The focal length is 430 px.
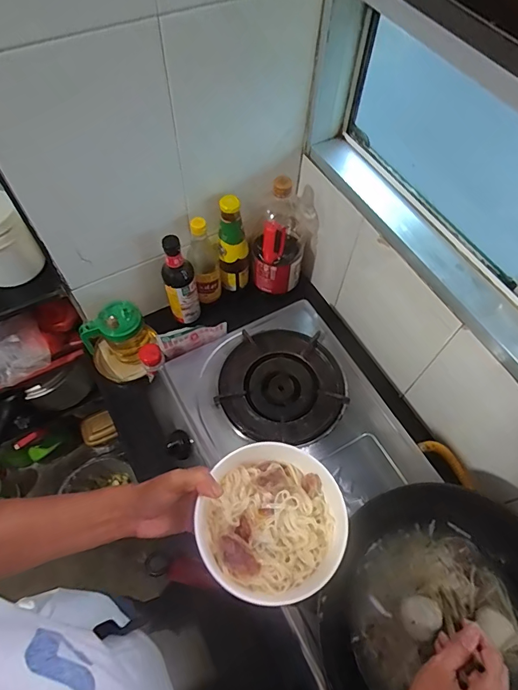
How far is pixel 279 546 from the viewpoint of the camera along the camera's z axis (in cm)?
43.8

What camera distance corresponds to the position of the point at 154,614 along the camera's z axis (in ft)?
3.977

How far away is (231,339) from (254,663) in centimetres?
93.0

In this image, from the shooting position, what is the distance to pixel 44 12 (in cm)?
43.1

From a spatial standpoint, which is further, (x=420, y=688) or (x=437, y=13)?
(x=437, y=13)

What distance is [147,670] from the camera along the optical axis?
18.74 inches

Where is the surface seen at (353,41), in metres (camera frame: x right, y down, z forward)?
(0.150, -0.482, 0.674)

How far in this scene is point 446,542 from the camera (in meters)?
0.621

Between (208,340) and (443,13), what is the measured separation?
60.4 cm

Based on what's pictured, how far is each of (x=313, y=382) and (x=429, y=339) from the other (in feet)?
0.794

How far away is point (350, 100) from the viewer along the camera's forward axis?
0.766 meters

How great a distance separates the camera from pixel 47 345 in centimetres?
108.4

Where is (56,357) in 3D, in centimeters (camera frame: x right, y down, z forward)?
(-53.5, 3.2, 112.1)

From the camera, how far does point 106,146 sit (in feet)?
2.830

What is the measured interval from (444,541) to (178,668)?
37.44 inches

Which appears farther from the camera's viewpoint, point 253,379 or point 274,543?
point 253,379

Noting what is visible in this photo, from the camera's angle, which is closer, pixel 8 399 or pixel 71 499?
pixel 71 499

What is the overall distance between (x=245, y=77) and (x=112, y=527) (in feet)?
2.602

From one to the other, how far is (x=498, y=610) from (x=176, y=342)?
25.49 inches

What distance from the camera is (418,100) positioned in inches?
30.96

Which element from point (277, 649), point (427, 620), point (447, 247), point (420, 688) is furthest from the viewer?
point (277, 649)

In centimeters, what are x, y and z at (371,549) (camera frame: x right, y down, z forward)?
(16.4, 29.9, 62.0)

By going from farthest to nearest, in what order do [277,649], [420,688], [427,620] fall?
[277,649]
[427,620]
[420,688]
